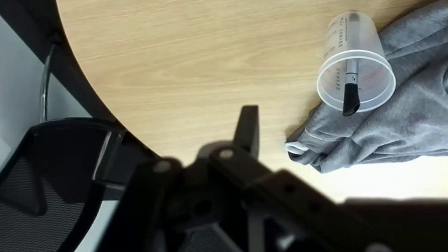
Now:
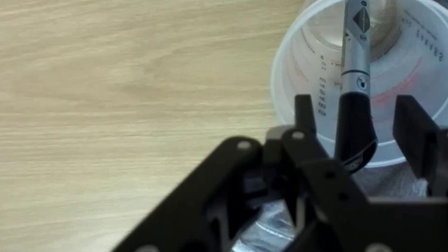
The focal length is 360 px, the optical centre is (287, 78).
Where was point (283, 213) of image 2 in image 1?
[322, 127]
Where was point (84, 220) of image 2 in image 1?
[211, 135]
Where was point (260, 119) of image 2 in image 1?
[305, 81]
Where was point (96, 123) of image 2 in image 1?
[219, 87]
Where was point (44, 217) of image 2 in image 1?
[190, 134]
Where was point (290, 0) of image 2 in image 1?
[319, 27]
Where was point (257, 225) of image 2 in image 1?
[308, 134]
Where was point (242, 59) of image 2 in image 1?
[295, 54]
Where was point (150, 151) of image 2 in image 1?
[247, 99]
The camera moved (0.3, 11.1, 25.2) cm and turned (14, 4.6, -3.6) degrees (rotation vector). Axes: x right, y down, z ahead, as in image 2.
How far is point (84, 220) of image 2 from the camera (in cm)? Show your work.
Same point in image 1: (211, 135)
Lens distortion: small
Without the rotation = (211, 135) rotated by (-14, -4.6, 3.6) degrees = (167, 227)
Shift in x = 167 - 84 = 83 px
Pixels from centre = 167 - 287 = -120 px
Depth = (focal length * move right - pixels from centre * move ahead) / shift = (360 * 0.3 - (-120) * 25.2) / 83 = (108 - (-3024)) / 83 = 3132 / 83 = 37.7 cm
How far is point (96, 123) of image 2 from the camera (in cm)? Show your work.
Same point in image 1: (219, 87)
Lens distortion: small
Without the rotation = (219, 87) rotated by (-14, -4.6, 3.6) degrees = (182, 173)
Shift in x = 182 - 96 = 86 px
Pixels from centre = 182 - 287 = -105 px
Depth = (focal length * move right - pixels from centre * move ahead) / shift = (360 * 0.3 - (-105) * 25.2) / 86 = (108 - (-2646)) / 86 = 2754 / 86 = 32.0 cm
